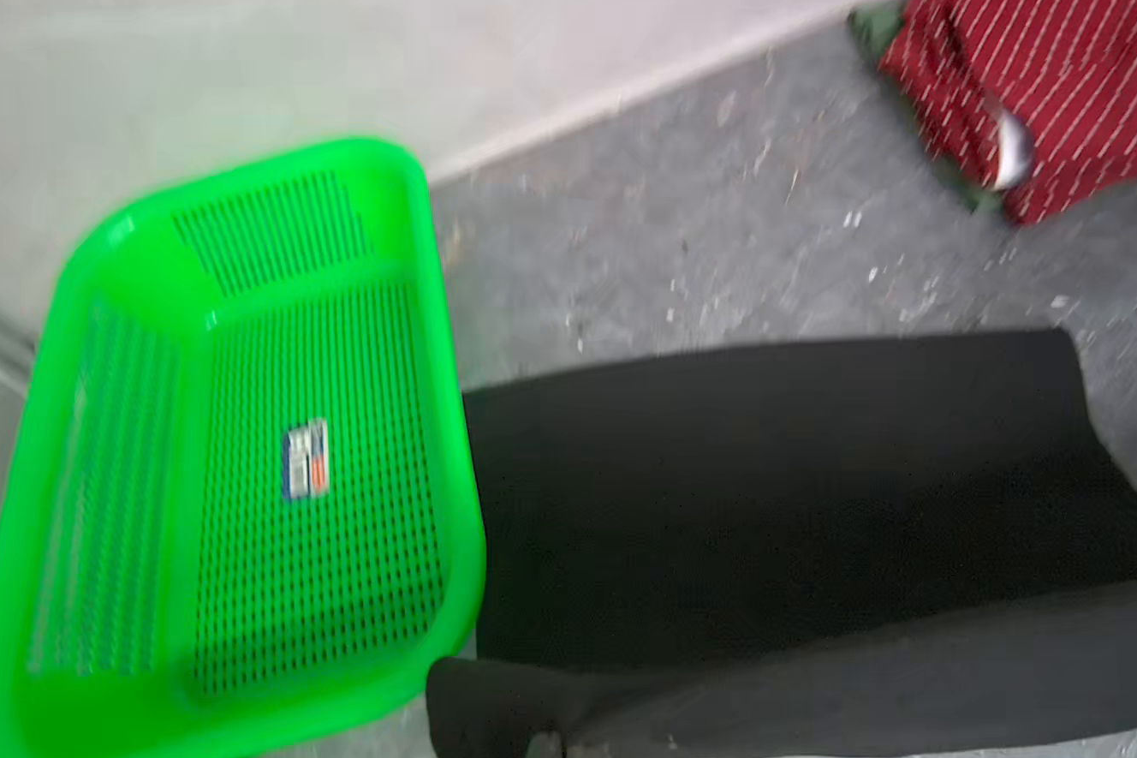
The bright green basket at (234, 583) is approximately 10.5 in in width.
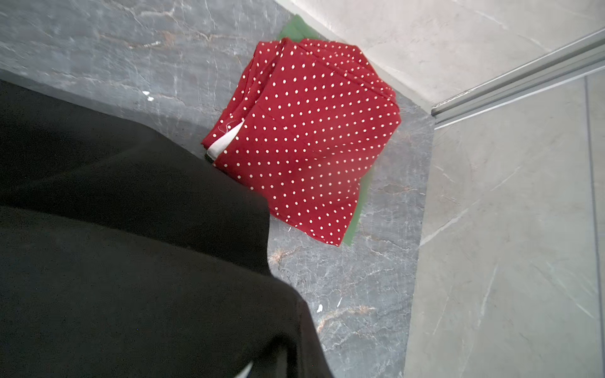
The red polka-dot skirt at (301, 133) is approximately 7.5 in in width.
